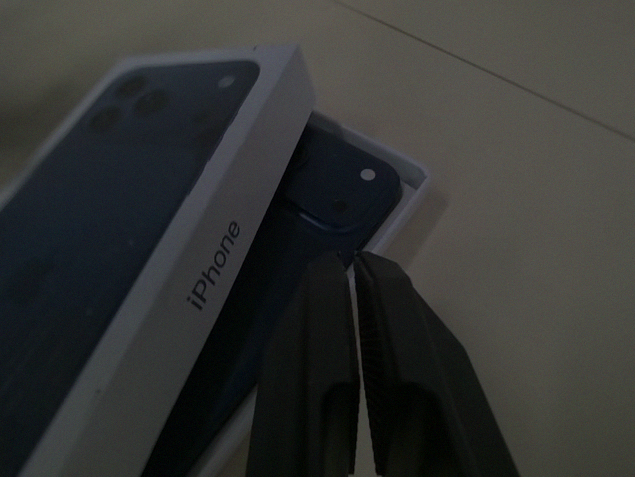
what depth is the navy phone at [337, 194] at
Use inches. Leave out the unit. 6.5
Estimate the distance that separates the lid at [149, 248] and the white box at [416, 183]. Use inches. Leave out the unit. 4.7
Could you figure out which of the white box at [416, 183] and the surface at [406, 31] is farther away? surface at [406, 31]
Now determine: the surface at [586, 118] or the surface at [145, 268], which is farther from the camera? surface at [586, 118]
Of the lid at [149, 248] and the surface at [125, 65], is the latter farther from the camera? yes
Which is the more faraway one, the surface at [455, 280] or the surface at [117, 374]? surface at [455, 280]
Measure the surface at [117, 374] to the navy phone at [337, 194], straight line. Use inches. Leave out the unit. 4.1
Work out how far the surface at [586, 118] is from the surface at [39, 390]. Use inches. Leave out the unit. 10.9
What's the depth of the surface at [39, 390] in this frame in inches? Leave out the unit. 3.8
